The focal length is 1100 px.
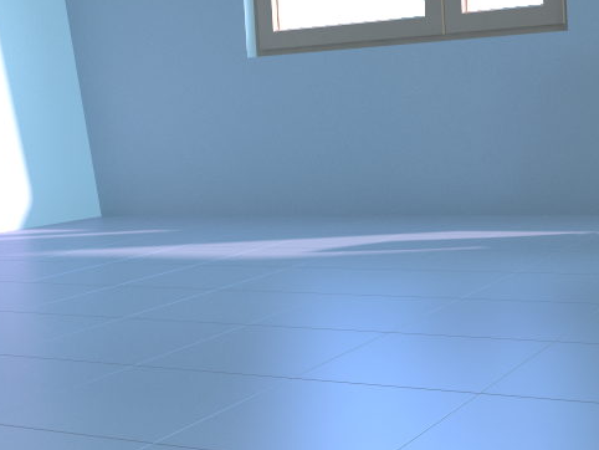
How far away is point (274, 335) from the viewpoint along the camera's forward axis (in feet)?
7.71

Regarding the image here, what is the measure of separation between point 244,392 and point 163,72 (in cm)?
346

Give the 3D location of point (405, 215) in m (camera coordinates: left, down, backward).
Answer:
(-0.44, -0.04, -4.60)

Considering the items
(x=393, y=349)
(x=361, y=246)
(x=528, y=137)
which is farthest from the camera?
(x=528, y=137)

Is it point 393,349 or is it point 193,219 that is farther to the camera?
point 193,219

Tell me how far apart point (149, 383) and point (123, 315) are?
0.72m

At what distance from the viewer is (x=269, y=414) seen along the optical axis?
1.75 meters

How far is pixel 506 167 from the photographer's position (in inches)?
171

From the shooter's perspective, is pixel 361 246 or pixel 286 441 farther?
pixel 361 246

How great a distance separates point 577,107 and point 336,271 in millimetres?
1503

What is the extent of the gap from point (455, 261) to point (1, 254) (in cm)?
179

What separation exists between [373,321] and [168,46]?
3004 millimetres

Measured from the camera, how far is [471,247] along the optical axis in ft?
11.5

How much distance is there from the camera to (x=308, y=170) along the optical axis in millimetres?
4826

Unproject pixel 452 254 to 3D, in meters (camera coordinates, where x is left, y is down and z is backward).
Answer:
(-0.47, 0.09, -3.38)

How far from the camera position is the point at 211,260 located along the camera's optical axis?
3.59 m

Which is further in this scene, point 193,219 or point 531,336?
point 193,219

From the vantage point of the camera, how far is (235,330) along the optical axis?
2430 millimetres

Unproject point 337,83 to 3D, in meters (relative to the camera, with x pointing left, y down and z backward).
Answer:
(-0.16, -0.61, -4.70)

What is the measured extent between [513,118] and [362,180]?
73 cm

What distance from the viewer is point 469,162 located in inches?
175

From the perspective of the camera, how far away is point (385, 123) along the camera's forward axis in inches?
181

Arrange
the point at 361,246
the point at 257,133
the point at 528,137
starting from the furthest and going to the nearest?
1. the point at 257,133
2. the point at 528,137
3. the point at 361,246
